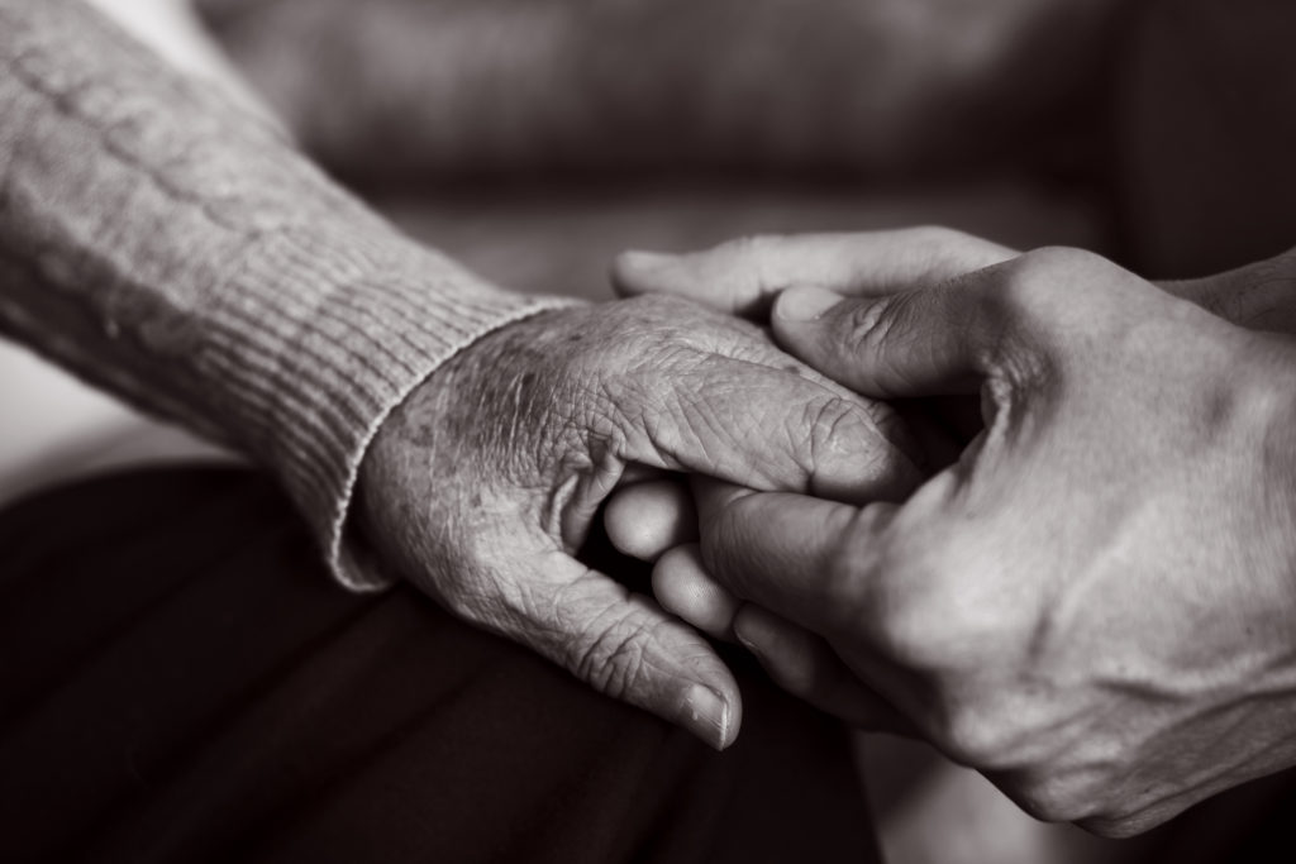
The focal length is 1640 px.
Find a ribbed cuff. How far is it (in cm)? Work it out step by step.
Location: (343, 359)
Endpoints: (279, 476), (409, 242)
Apparent size = √((409 − 279)² + (476 − 242)²) = 268 px
Actual size ≈ 7.0 cm
Distance from the camera = focal length × actual size ÷ apparent size = 1640 × 7.0 ÷ 268 = 42.8 cm
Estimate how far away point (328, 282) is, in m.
0.437
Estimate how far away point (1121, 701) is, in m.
0.329
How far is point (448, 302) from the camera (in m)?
0.426
